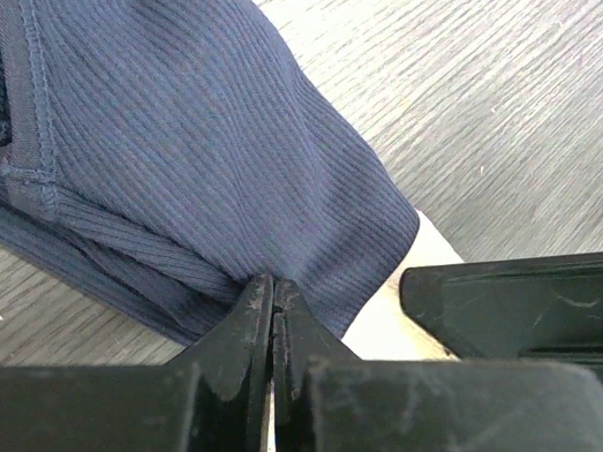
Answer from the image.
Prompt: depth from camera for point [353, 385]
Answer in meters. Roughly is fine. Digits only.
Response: 0.03

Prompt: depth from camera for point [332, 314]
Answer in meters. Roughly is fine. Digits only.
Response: 0.15

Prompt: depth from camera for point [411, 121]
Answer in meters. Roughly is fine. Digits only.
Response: 0.18

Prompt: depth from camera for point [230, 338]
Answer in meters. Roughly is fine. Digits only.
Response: 0.09

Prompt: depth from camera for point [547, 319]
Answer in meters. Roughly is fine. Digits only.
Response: 0.13

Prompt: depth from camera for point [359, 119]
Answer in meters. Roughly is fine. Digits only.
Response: 0.17

